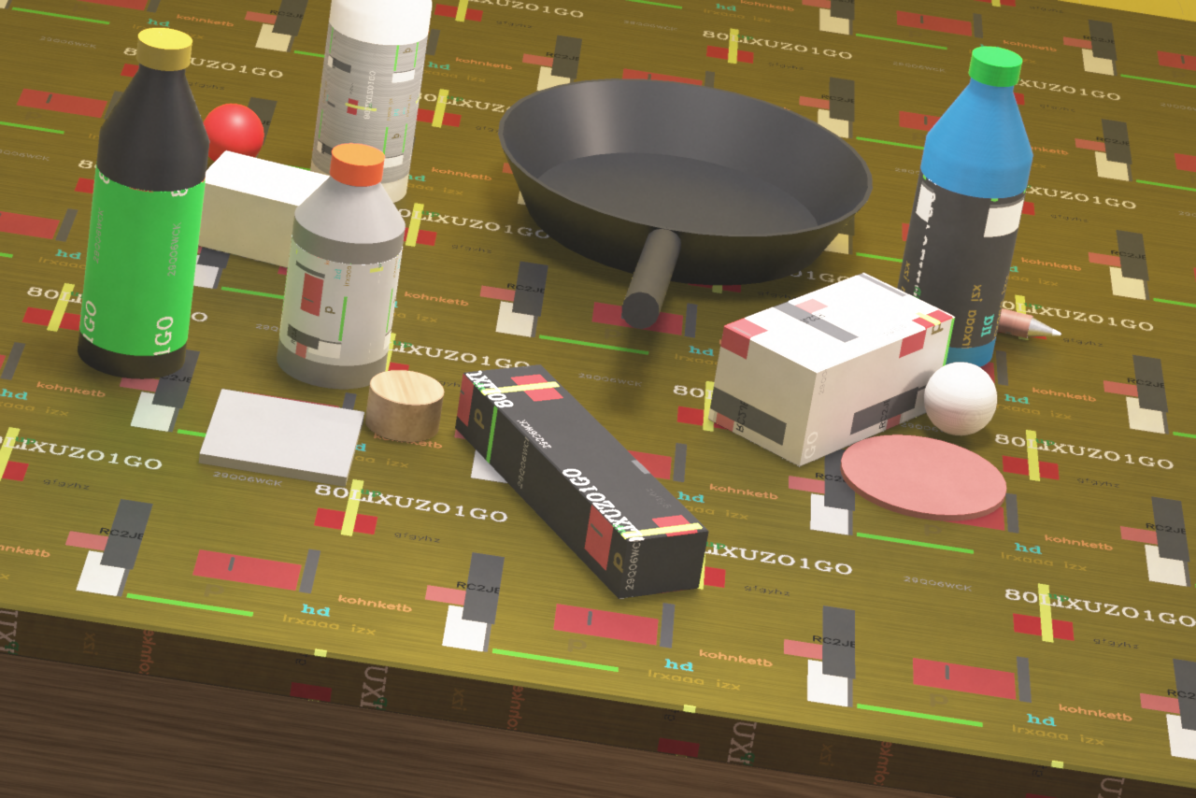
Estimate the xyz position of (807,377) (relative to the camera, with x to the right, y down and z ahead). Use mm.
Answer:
(119, -12, 2515)

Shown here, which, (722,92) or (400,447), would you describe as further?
(722,92)

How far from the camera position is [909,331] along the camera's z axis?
2576mm

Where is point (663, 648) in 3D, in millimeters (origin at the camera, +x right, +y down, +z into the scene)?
(35, 131, 2327)

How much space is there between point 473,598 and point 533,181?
462mm

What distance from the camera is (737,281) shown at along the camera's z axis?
274.5 cm

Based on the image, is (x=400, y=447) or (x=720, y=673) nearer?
(x=720, y=673)

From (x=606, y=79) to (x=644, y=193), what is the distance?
0.097 meters

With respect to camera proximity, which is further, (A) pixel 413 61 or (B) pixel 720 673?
(A) pixel 413 61

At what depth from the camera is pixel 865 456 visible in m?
2.553

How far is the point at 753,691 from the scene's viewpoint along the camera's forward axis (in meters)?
2.299

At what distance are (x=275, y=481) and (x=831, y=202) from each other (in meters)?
0.552

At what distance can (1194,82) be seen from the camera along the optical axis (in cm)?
317.2

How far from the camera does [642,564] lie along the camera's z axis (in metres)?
2.363

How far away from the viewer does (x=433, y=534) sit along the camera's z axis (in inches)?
94.54

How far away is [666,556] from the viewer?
93.23 inches

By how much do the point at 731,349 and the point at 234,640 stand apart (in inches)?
16.18
